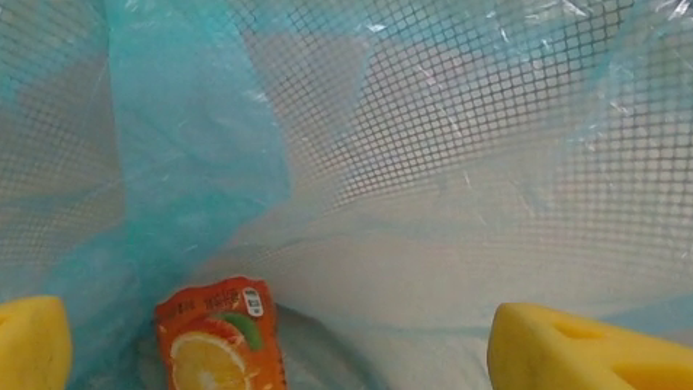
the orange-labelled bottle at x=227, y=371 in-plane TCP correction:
left: 26 mm / down: 167 mm
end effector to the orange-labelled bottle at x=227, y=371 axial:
133 mm
